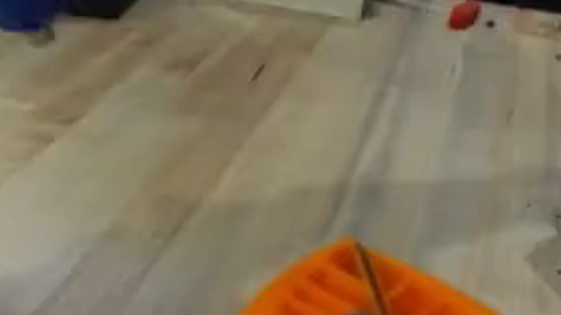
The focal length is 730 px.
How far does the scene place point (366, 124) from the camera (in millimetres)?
651

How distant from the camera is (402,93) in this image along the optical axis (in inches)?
28.09

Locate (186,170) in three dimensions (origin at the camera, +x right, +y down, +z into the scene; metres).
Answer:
(-0.071, 0.010, 0.550)

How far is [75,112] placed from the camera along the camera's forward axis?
0.612m

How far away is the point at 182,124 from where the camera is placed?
24.19 inches

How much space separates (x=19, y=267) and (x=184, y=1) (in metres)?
0.523

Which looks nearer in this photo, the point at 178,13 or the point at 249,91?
the point at 249,91

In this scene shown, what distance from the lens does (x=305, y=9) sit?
889 mm

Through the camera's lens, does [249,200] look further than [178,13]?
No

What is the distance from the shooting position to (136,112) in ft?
2.046

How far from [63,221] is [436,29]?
545 millimetres

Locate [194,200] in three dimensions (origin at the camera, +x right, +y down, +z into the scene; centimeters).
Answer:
(-6.1, 3.0, 51.5)

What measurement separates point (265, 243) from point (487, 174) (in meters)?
0.206

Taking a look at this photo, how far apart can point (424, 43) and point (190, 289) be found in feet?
1.626

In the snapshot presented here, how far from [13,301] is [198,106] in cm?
28.9

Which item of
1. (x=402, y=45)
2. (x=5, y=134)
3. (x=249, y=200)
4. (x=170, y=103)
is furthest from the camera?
(x=402, y=45)

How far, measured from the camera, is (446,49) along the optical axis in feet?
2.705

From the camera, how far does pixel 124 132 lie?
1.944ft

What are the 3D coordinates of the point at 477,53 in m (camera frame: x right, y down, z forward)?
(0.201, -0.106, 0.821)

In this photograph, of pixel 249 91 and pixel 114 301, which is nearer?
pixel 114 301

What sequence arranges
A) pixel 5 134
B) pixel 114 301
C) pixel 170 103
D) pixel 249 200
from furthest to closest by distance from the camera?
1. pixel 170 103
2. pixel 5 134
3. pixel 249 200
4. pixel 114 301

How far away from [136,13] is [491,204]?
18.26 inches

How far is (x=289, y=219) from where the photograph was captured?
50.9 centimetres
